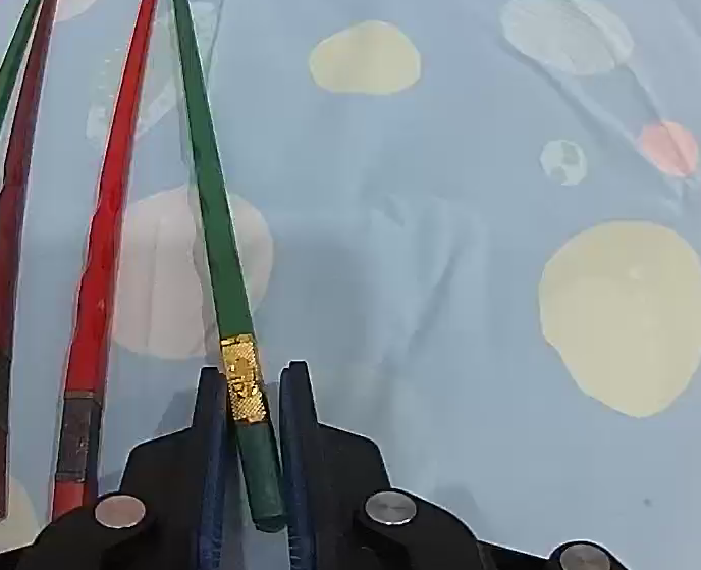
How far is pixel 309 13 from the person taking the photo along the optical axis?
0.196 metres

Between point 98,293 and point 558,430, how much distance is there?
10.6 cm

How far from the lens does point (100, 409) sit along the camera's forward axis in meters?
0.125

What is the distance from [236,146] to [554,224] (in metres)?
0.085

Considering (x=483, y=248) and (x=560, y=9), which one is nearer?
(x=483, y=248)

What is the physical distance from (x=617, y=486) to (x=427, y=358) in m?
0.049

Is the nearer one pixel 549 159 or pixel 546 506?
pixel 546 506

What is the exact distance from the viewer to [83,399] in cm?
12.4

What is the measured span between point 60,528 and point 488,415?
84 millimetres

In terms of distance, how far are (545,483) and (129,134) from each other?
140 millimetres

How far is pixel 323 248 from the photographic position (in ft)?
0.481

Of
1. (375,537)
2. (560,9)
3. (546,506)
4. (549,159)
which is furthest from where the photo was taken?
(560,9)

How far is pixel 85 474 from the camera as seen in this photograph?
115 millimetres

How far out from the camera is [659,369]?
128 mm

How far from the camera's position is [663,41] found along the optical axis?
7.39 inches

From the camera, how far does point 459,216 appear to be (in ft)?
0.494

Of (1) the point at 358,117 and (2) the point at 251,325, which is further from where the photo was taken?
(1) the point at 358,117

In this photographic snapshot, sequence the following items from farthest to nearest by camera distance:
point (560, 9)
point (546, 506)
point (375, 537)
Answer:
point (560, 9), point (546, 506), point (375, 537)

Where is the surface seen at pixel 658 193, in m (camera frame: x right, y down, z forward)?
(0.083, -0.022, 0.153)

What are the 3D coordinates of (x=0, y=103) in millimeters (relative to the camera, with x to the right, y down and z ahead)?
(-113, -58, 176)

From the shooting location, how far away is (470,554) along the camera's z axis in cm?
7.4

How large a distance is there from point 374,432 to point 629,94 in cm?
12.7

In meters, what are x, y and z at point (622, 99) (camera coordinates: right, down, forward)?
(0.083, -0.053, 0.172)
